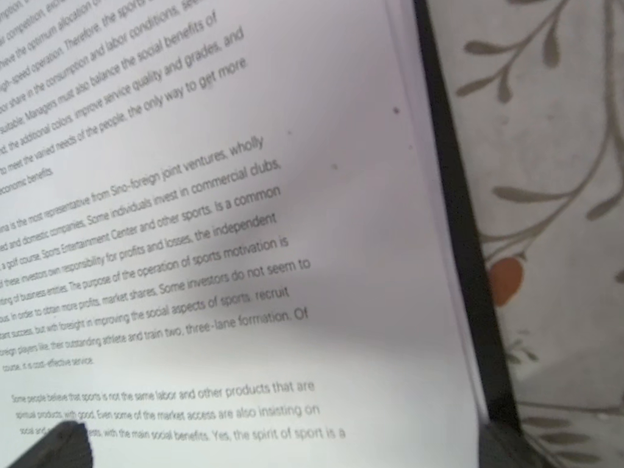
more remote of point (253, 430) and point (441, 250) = point (253, 430)
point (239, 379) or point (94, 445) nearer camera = point (239, 379)
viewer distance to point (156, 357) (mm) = 136
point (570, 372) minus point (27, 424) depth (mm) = -76
